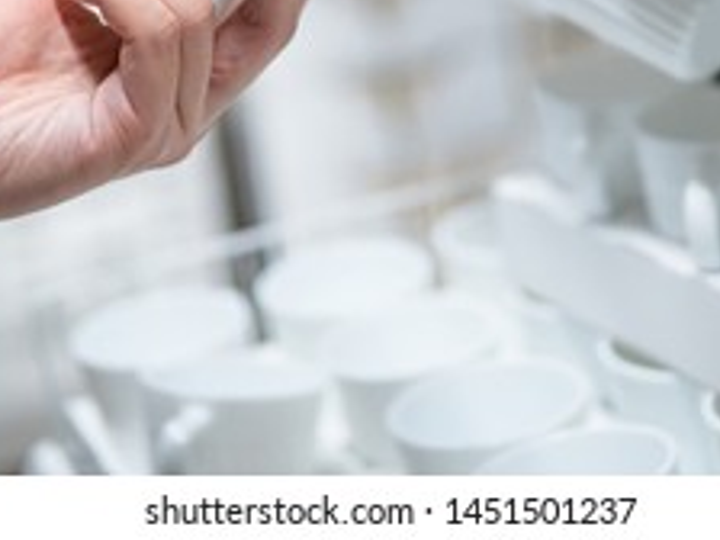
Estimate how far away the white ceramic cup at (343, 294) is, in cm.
121.9
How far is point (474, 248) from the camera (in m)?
1.17
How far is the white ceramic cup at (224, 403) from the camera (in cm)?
102.0
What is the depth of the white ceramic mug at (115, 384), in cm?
121.2
